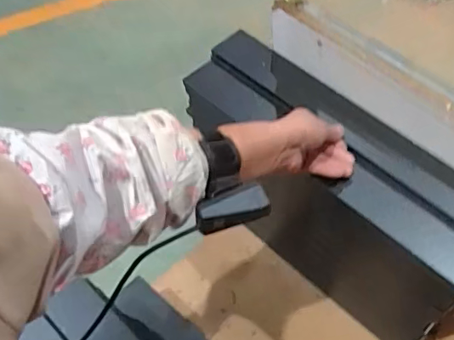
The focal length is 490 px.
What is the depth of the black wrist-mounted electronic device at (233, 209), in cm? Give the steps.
Endpoints: (195, 220), (267, 196)
Real span ≈ 7.3 cm
Span in the image = √((267 − 195)² + (220 − 196)²) = 76 px
Distance = focal length × real span / span in the image = 490 × 7.3 / 76 = 47.1 cm
